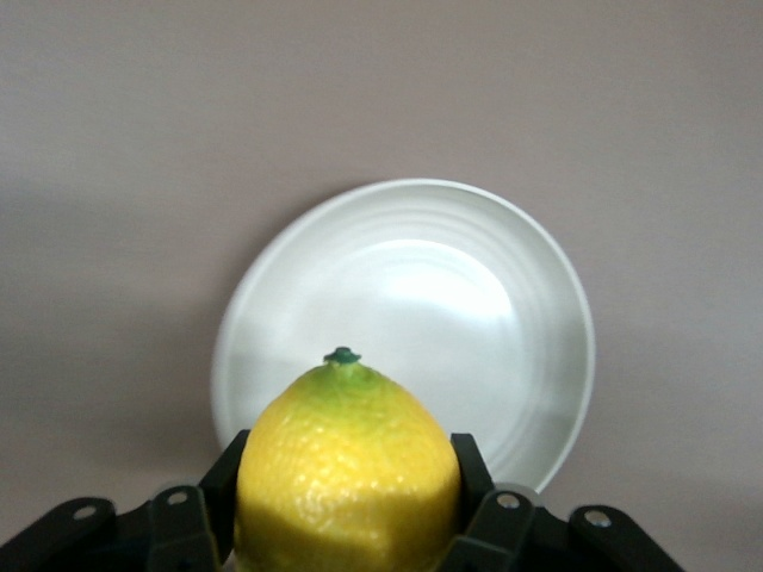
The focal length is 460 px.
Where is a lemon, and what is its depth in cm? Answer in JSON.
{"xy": [348, 483], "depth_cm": 10.2}
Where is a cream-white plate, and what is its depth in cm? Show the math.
Position in the image: (427, 274)
Endpoints: (233, 298), (593, 350)
Apparent size = sqrt((593 - 233)^2 + (350 - 298)^2) = 364 px
True size: about 19.1 cm
Distance = focal length * true size / apparent size = 460 * 19.1 / 364 = 24.1 cm
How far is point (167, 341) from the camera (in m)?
0.217
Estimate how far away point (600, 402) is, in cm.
29.3
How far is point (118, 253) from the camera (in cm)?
20.8
